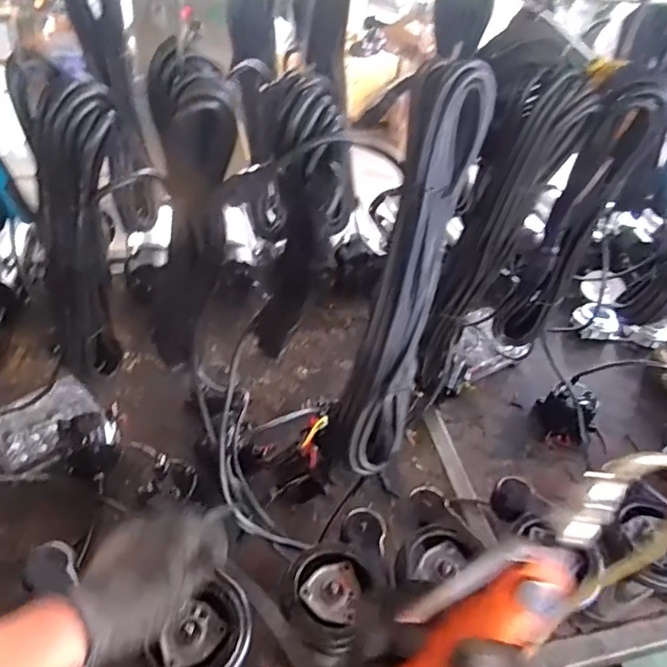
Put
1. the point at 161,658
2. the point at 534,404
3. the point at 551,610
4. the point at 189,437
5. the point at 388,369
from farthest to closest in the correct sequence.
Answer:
1. the point at 534,404
2. the point at 189,437
3. the point at 161,658
4. the point at 388,369
5. the point at 551,610

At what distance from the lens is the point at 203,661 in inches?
22.27

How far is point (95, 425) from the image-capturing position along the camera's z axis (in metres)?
0.889

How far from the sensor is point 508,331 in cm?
71.2

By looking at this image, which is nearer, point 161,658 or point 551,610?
point 551,610

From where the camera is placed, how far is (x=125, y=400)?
102.0 cm

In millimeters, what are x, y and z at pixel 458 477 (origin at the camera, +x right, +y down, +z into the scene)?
(216, 248, 962)

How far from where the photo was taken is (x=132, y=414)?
1.027 m

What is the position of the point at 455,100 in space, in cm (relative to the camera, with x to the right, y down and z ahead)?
(9.3, -17.8, 42.6)

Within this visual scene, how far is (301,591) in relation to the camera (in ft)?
2.064

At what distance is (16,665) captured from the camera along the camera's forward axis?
385 millimetres

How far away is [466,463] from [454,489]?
0.081 m

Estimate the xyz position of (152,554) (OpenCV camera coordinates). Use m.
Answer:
(-0.156, 0.191, 0.479)

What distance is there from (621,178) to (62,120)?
50.2 centimetres

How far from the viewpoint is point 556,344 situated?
1226 millimetres

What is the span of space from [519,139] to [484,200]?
6.6 centimetres

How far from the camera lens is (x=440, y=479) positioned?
0.958 meters

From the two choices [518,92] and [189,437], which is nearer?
[518,92]

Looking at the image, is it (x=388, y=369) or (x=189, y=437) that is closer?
(x=388, y=369)

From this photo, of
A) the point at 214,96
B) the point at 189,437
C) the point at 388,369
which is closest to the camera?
the point at 214,96

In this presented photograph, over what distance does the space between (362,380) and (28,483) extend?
0.666 metres

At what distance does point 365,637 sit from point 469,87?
386 millimetres

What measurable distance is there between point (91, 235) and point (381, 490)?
616 mm
